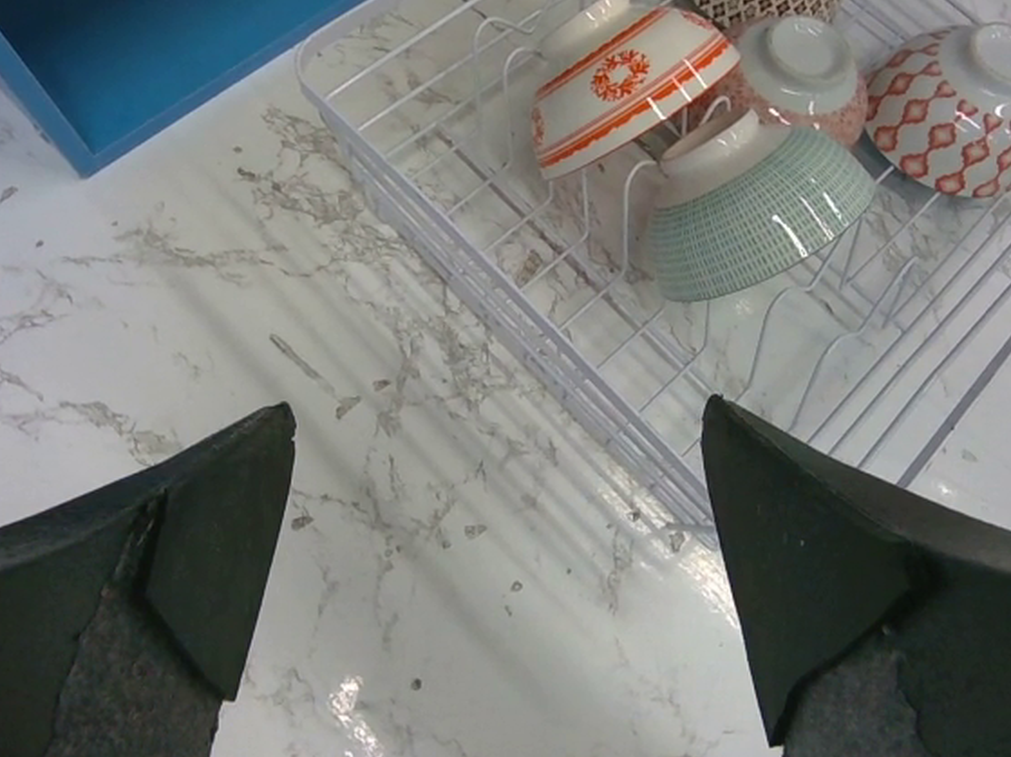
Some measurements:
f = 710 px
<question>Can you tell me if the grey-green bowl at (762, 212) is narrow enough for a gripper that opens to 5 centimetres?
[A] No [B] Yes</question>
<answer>[A]</answer>
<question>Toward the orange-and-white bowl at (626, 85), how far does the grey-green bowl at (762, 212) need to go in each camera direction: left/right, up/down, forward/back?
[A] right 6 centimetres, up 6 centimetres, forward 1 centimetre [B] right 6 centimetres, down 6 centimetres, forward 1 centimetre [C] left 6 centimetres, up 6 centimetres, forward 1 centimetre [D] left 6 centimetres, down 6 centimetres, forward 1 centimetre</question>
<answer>[C]</answer>
